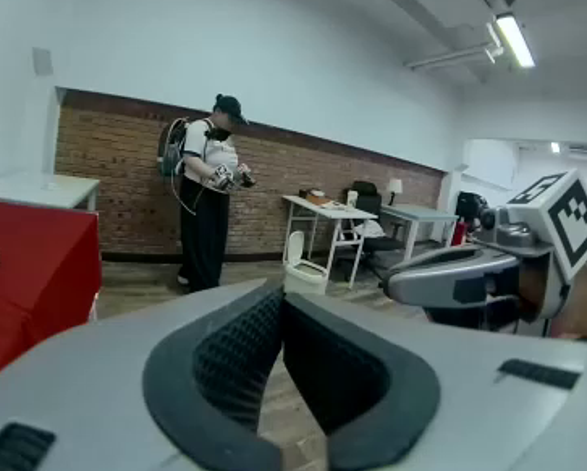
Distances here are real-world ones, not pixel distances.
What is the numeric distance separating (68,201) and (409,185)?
4118 millimetres

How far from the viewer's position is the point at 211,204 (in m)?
1.600

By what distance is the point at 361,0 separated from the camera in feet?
6.577

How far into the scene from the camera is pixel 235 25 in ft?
5.395

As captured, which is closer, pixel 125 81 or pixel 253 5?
pixel 125 81

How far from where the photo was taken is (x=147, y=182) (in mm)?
1896

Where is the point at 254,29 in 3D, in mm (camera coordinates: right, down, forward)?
(-357, -1909, 1743)

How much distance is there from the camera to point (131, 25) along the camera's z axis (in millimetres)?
1239

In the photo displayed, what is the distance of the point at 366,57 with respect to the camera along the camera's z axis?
2438mm

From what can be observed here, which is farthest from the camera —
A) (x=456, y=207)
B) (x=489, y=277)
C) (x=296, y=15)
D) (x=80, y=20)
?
(x=456, y=207)

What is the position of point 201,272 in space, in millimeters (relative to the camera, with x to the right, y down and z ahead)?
(-655, 284, 1713)

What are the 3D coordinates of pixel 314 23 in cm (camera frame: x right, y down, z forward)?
(26.2, -225.6, 198.9)

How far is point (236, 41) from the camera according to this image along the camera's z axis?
171.2 cm

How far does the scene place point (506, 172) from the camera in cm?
402.6

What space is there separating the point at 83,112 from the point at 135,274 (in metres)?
1.440

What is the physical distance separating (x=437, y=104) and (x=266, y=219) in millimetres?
3473

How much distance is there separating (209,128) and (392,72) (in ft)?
8.981

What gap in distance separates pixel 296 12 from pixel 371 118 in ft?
5.101

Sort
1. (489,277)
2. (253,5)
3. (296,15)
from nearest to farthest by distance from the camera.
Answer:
(489,277) → (253,5) → (296,15)

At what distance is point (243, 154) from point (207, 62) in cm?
93.6

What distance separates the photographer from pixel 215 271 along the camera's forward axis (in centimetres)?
178.9

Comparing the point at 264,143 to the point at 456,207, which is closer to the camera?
the point at 264,143

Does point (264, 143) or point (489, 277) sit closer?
point (489, 277)
